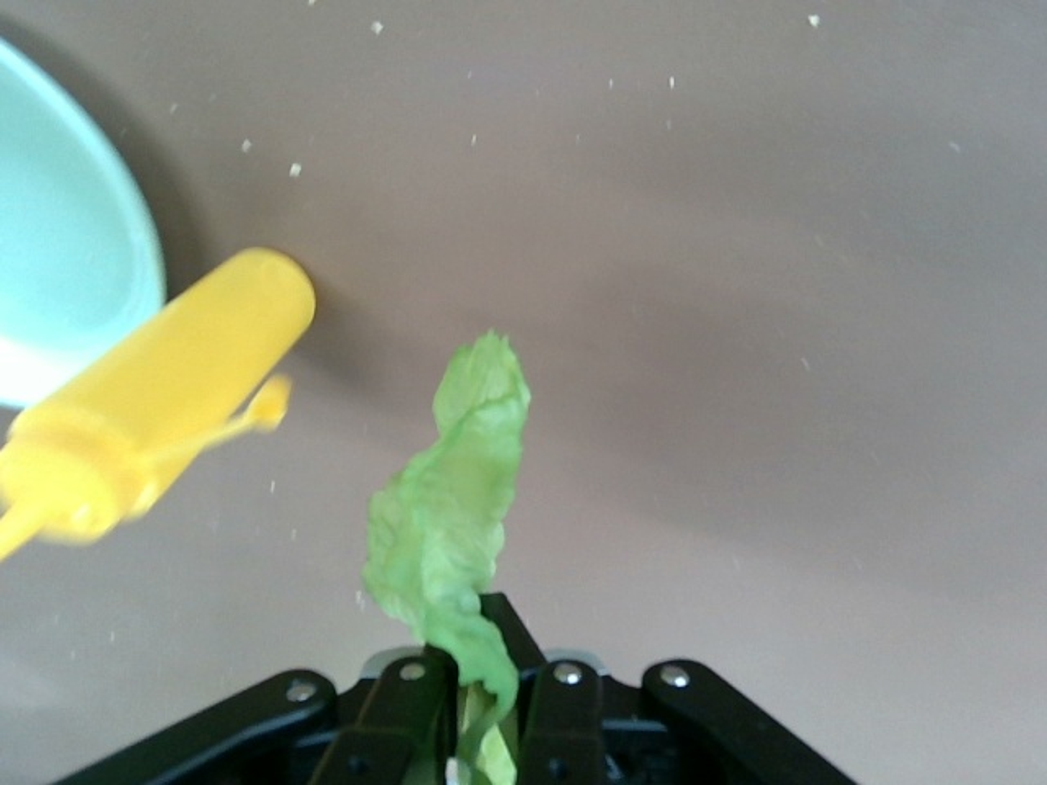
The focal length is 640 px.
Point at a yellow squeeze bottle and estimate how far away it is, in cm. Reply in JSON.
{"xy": [89, 458], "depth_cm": 18.6}
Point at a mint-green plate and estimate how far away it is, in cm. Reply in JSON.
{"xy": [82, 262], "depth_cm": 31.4}
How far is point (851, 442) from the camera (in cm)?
33.1
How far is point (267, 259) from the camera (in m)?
0.297
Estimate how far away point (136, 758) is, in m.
0.093
